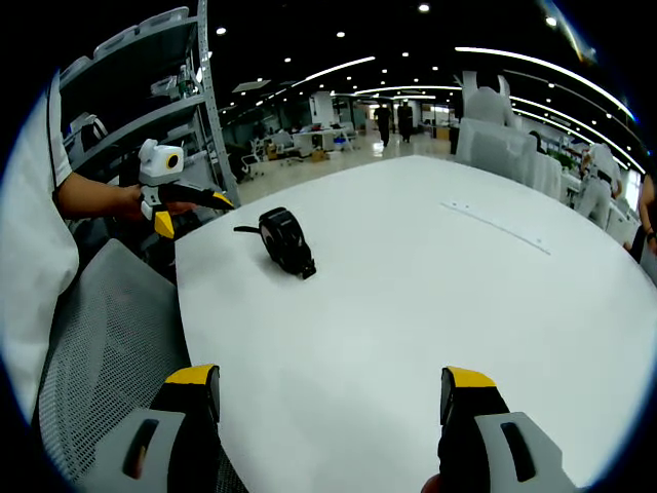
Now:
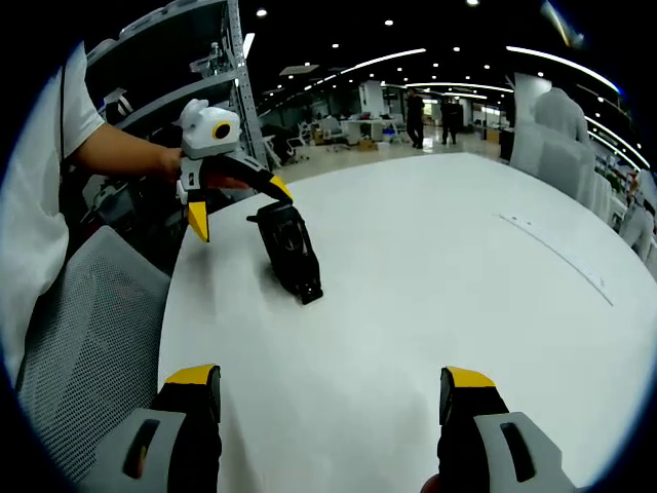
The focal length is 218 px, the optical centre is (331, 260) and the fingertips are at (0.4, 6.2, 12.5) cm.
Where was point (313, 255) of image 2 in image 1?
[306, 245]
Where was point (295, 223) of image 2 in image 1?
[293, 221]
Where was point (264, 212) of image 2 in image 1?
[265, 217]
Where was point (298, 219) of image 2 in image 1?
[294, 219]
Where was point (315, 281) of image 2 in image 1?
[310, 262]
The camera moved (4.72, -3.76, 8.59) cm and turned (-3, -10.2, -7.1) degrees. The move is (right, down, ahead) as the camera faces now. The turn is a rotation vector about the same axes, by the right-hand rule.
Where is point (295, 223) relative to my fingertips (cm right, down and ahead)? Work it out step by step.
Match in image 1: (293, 221)
Lens distortion: small
With the camera's turn undone = (293, 221) rotated by (3, 10.2, 7.1) degrees = (338, 208)
Disparity in x = 338 - 295 = 43 px
Pixels from centre = 338 - 331 = 7 px
Depth = (focal length · move right - pixels from centre · move ahead) / disparity = (218 · 4.72 - 7 · 8.59) / 43 = (1028.96 - 60.13) / 43 = 968.83 / 43 = 22.5 cm
Right of the camera = (x - centre x) · depth / focal length = (295 - 331) · 22.5 / 218 = -3.7 cm
Down from the camera = (y - centre y) · depth / focal length = (223 - 260) · 22.5 / 218 = -3.8 cm
Offset = (right, down, depth) - fingertips = (-3.7, -3.8, 22.5) - (0.4, 6.2, 12.5) = (-4.1, -10.0, 10.0) cm
Would the fingertips close on that exact spot? no
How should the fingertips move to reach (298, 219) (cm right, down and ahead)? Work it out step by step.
Match in image 1: (294, 219)
Lens distortion: small
With the camera's turn undone = (294, 219) rotated by (3, 10.2, 7.1) degrees = (339, 206)
Disparity in x = 339 - 298 = 41 px
Pixels from centre = 339 - 331 = 8 px
Depth = (focal length · move right - pixels from centre · move ahead) / disparity = (218 · 4.72 - 8 · 8.59) / 41 = (1028.96 - 68.72) / 41 = 960.24 / 41 = 23.4 cm
Right of the camera = (x - centre x) · depth / focal length = (298 - 331) · 23.4 / 218 = -3.5 cm
Down from the camera = (y - centre y) · depth / focal length = (219 - 260) · 23.4 / 218 = -4.4 cm
Offset = (right, down, depth) - fingertips = (-3.5, -4.4, 23.4) - (0.4, 6.2, 12.5) = (-3.9, -10.6, 10.9) cm
Would the fingertips close on that exact spot? no
